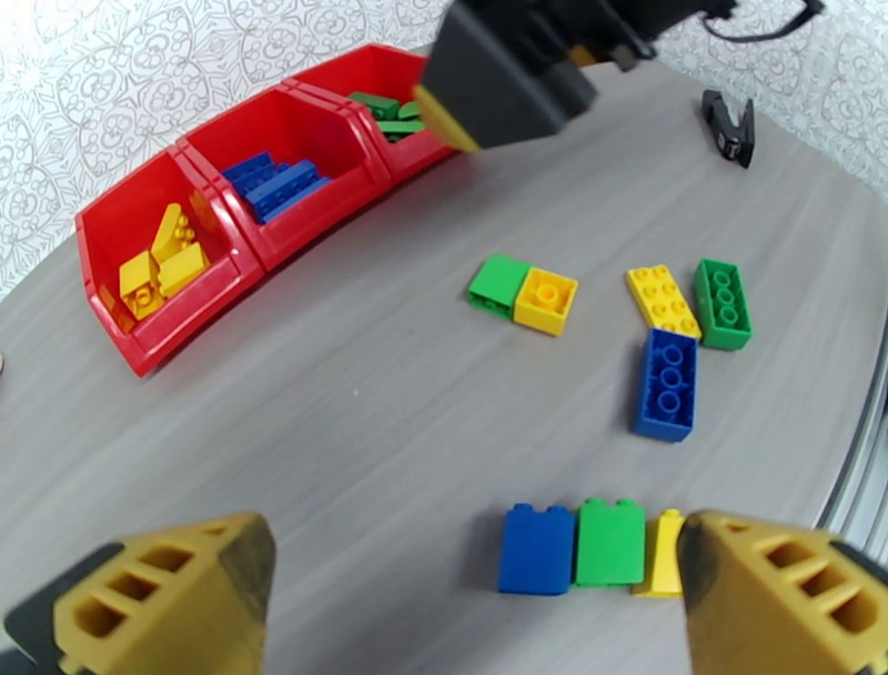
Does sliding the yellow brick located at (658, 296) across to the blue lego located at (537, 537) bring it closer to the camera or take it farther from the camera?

Closer.

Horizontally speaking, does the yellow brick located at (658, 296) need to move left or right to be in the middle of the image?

Left.

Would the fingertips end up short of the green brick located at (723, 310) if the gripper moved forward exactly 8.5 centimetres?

Yes.

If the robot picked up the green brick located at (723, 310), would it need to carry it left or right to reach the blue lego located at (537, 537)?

Left.

